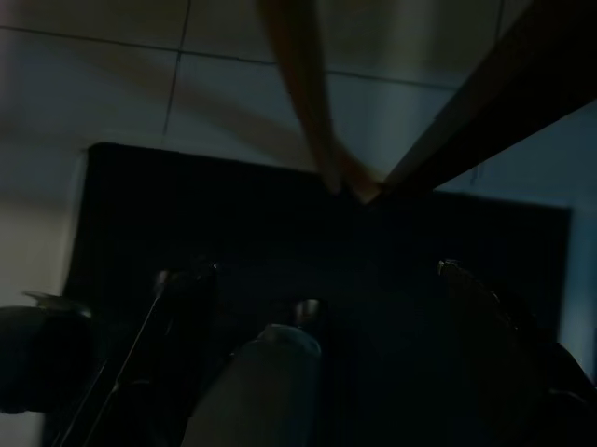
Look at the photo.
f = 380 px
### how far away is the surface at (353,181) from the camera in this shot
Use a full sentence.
The depth of the surface at (353,181) is 26.3 in.

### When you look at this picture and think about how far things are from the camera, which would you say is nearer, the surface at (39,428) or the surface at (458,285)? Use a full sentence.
Of the surface at (39,428) and the surface at (458,285), nearest the camera position is the surface at (458,285).

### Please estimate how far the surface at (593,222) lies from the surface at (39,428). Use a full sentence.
The vector from the surface at (593,222) to the surface at (39,428) has a length of 40.2 in.

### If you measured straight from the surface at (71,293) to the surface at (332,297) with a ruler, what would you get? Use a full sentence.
The vector from the surface at (71,293) to the surface at (332,297) has a length of 18.5 in.

